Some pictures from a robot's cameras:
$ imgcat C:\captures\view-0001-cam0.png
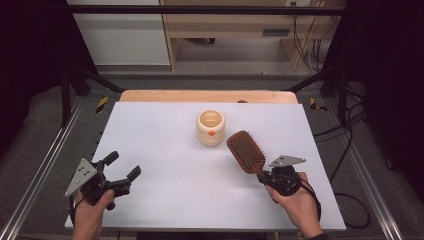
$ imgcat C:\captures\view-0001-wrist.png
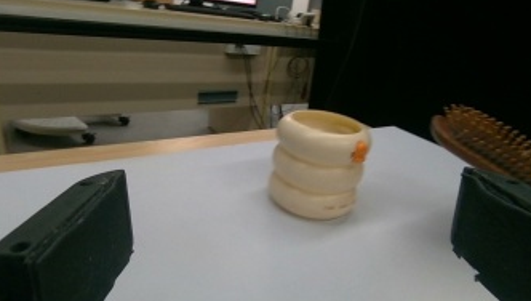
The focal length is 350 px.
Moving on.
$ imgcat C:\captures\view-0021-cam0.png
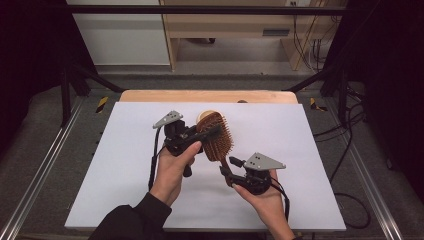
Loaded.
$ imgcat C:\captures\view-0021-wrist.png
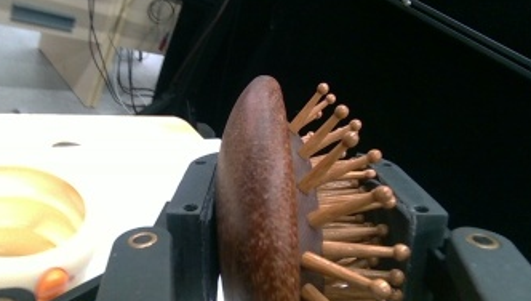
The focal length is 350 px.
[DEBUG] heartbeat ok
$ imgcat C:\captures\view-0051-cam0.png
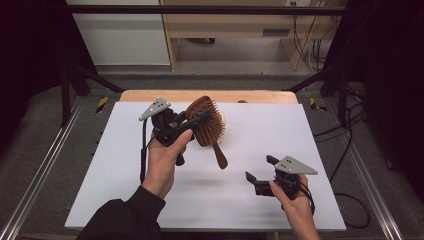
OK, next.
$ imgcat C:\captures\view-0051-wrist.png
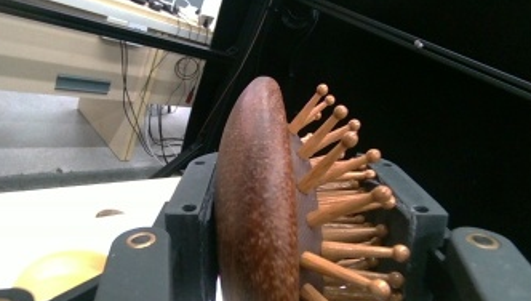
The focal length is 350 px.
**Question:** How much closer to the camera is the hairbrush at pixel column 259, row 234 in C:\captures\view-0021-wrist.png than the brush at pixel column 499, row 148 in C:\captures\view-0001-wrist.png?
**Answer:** 25 centimeters

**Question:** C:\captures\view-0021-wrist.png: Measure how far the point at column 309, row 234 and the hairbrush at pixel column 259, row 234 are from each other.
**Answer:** 2 centimeters

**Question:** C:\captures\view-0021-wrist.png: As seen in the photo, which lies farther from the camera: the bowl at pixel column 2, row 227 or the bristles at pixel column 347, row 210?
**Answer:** the bowl

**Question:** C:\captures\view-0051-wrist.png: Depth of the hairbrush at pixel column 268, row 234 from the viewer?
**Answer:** 7 centimeters

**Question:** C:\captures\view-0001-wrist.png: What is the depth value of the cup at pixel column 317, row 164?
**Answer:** 35 centimeters

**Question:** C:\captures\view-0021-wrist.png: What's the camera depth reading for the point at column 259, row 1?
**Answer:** 140 centimeters

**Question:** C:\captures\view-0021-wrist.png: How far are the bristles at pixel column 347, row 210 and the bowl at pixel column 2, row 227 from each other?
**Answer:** 24 centimeters

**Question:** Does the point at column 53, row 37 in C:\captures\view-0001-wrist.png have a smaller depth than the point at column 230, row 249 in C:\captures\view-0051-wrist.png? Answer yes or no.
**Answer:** no

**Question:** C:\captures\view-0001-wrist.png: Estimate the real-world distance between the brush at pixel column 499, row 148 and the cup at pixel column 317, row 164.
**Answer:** 17 centimeters

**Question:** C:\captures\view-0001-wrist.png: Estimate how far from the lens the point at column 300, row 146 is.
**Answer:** 35 centimeters

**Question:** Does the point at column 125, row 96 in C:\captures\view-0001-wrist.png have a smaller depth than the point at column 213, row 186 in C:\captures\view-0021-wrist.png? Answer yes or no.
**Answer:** no

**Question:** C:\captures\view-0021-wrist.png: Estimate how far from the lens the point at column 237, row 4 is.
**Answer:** 135 centimeters

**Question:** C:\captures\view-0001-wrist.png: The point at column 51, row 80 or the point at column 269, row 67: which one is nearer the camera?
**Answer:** the point at column 51, row 80

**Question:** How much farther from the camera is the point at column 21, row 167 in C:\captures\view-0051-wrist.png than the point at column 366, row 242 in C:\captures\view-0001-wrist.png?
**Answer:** 101 centimeters

